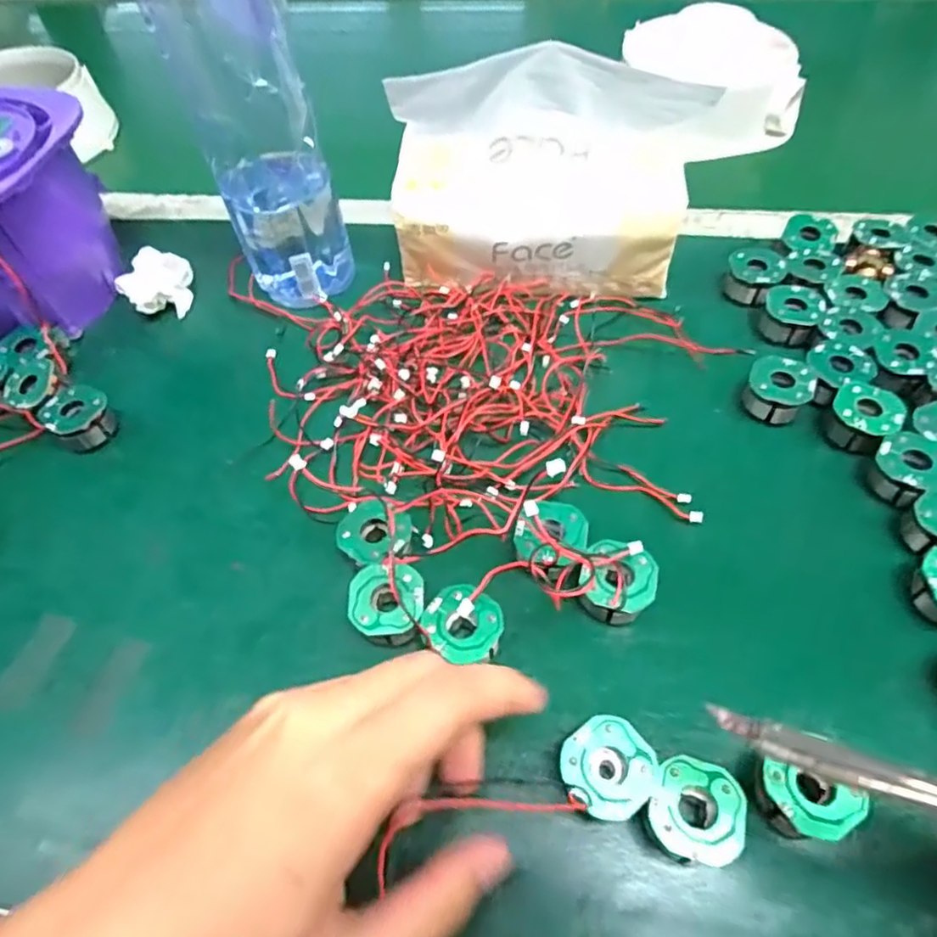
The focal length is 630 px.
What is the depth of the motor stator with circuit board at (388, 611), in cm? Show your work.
Endpoints: (396, 564), (396, 646)
Physical size ≈ 3.4 cm
Size in pixels = 646 − 564 = 82 px
Distance from the camera = focal length × physical size / size in pixels = 630 × 3.4 / 82 = 26.1 cm
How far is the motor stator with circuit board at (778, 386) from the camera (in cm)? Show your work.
Endpoints: (741, 391), (815, 390)
Physical size ≈ 3.8 cm
Size in pixels = √((815 − 741)² + (391 − 390)²) = 74 px
Distance from the camera = focal length × physical size / size in pixels = 630 × 3.8 / 74 = 32.4 cm
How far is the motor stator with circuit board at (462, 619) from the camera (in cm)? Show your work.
Endpoints: (419, 624), (504, 624)
Physical size ≈ 3.5 cm
Size in pixels = 504 − 419 = 85 px
Distance from the camera = focal length × physical size / size in pixels = 630 × 3.5 / 85 = 25.9 cm
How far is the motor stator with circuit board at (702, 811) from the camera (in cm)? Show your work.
Endpoints: (693, 757), (693, 864)
Physical size ≈ 3.7 cm
Size in pixels = 864 − 757 = 107 px
Distance from the camera = focal length × physical size / size in pixels = 630 × 3.7 / 107 = 21.8 cm
